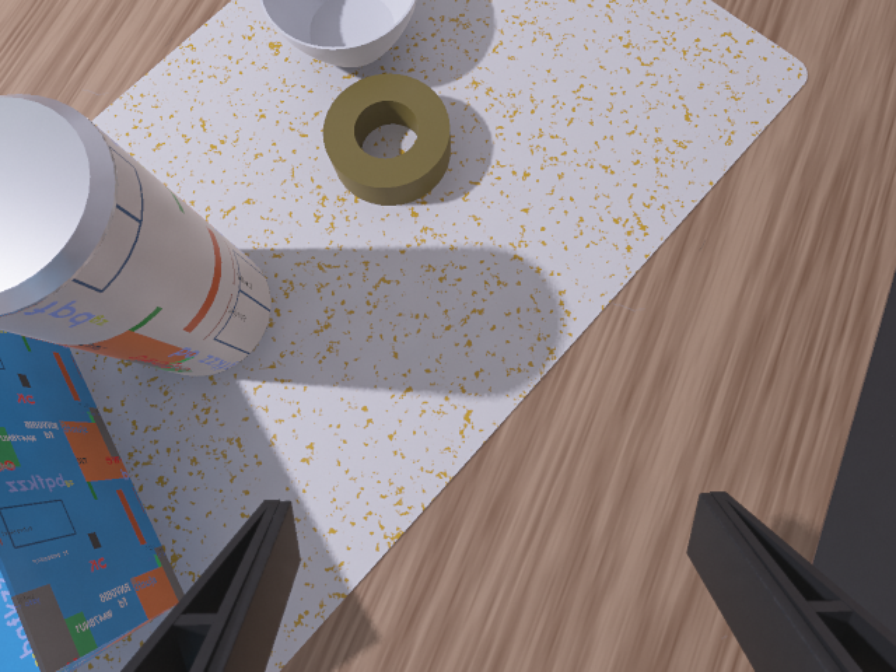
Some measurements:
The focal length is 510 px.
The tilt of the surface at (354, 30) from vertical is 90°.
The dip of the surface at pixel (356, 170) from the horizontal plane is 0°.
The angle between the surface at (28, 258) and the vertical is 90°.
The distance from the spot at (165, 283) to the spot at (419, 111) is 6 in.
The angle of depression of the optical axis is 78°.
